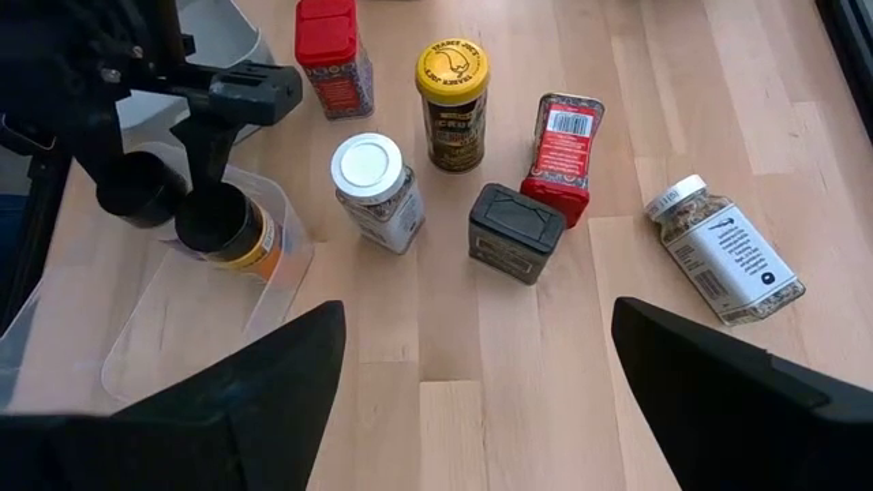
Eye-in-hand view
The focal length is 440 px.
Which vertical way does the arm shift, in its camera's picture, to aim straight at the yellow-lidded jar at 453,60? Needs to go up.
Relative to the gripper, how far over to the left or right is the white-lidded jar at 374,179 in centimeters? Probably 4.7 centimetres to the left.
how far do the fingers have to go forward to get to the black box at 516,225
(in centimeters) The black box at 516,225: 17.2 centimetres.
